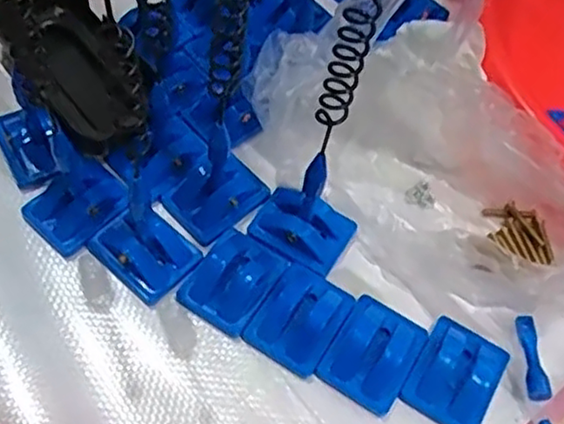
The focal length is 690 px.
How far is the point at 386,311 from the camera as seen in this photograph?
306 mm

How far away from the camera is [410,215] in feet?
1.127

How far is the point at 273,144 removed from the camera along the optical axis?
0.332 metres

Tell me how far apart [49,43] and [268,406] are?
237 millimetres

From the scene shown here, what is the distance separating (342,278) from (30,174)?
158 millimetres

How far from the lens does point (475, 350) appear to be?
30.0 centimetres

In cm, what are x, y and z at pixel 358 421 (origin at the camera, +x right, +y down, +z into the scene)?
(3.1, 8.6, 28.6)

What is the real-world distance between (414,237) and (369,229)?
0.022 meters

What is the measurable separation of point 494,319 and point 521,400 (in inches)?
1.44

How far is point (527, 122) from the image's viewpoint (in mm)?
314

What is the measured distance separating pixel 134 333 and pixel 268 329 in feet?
0.191

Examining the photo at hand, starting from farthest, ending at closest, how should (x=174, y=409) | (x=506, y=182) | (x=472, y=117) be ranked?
(x=506, y=182) > (x=472, y=117) > (x=174, y=409)

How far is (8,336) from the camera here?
0.293 metres

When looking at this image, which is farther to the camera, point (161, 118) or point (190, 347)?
point (161, 118)

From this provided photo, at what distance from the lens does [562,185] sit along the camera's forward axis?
1.045 ft

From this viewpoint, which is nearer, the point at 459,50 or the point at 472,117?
the point at 472,117

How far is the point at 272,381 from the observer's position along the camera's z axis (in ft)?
0.956

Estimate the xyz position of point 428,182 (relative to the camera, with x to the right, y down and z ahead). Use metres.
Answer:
(0.075, -0.015, 0.353)

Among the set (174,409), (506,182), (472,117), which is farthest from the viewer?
(506,182)

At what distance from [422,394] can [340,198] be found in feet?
0.320

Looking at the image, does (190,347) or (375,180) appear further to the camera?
(375,180)

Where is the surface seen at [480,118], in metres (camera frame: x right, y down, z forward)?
(0.090, -0.042, 0.311)

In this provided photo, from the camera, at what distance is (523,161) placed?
318mm
